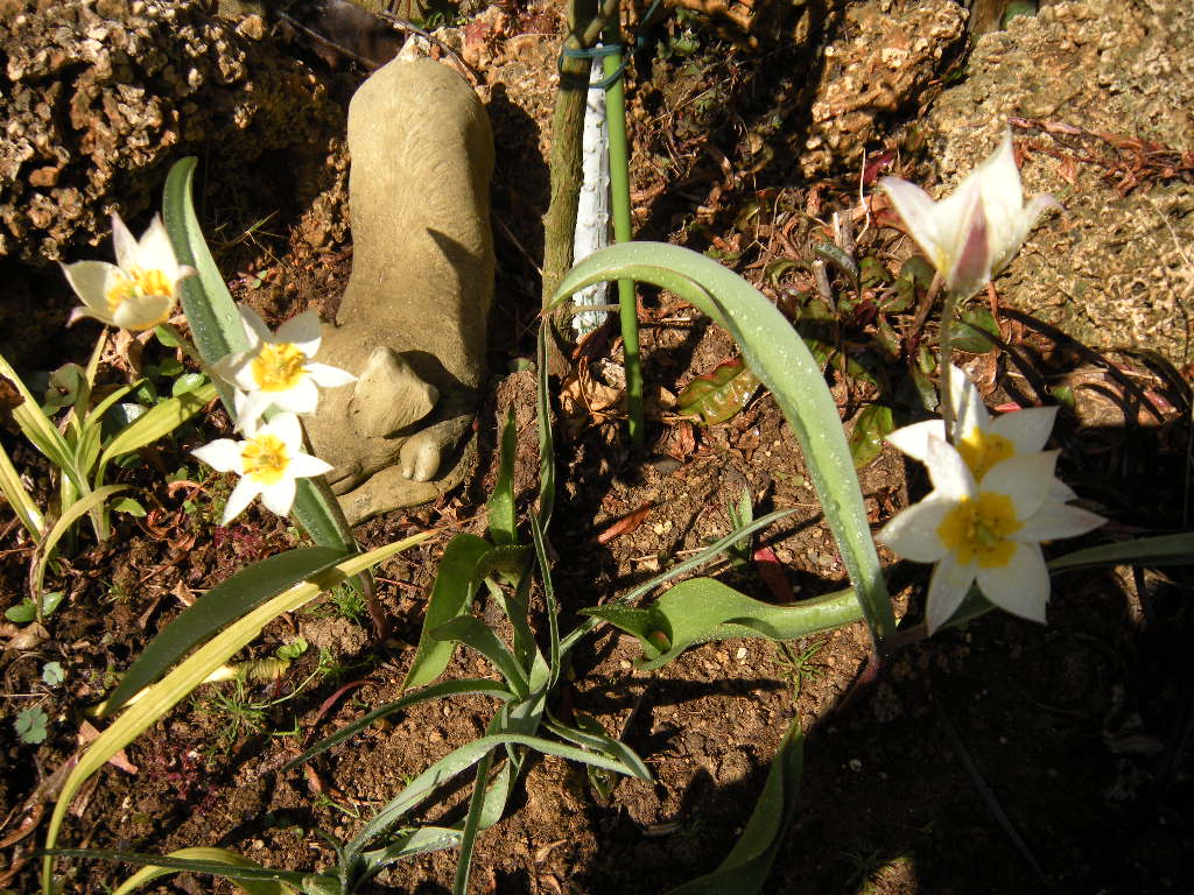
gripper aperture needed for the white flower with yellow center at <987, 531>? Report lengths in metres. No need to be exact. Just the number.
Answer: 0.06
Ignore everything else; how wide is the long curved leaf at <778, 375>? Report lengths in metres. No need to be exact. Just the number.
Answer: 0.02
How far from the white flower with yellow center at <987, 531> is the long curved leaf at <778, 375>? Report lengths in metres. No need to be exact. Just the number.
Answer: 0.08
